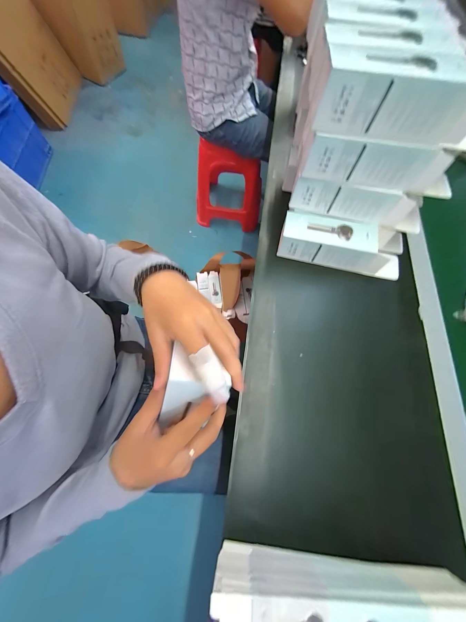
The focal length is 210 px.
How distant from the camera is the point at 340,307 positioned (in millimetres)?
459

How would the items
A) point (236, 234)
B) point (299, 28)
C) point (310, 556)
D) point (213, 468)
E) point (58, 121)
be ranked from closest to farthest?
1. point (310, 556)
2. point (213, 468)
3. point (299, 28)
4. point (236, 234)
5. point (58, 121)

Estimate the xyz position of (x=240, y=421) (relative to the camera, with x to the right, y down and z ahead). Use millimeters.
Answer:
(11, 167, 317)

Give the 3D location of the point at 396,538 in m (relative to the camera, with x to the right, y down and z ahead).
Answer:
(0.221, 0.306, 0.283)

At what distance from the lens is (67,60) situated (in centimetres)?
161.5

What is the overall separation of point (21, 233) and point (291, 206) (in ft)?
1.228

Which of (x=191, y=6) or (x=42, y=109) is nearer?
(x=191, y=6)

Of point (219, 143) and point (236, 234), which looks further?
point (236, 234)

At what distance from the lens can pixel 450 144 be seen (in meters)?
0.275

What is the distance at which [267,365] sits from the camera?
34.9 cm

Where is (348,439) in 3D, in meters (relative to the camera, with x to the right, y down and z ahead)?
(0.215, 0.239, 0.391)

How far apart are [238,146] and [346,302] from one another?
32.96 inches

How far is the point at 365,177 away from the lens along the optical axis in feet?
1.038

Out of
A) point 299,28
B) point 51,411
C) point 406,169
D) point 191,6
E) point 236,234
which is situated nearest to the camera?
point 51,411

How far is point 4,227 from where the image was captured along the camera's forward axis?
0.160 meters

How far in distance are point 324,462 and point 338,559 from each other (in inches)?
5.05

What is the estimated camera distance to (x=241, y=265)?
1.134 metres

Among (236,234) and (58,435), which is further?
(236,234)

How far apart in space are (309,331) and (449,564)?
0.357 m

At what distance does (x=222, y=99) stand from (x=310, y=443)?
3.710ft

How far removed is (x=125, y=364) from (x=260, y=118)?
3.385 feet

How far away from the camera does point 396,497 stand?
31.9 centimetres

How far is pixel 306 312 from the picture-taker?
49.5 centimetres
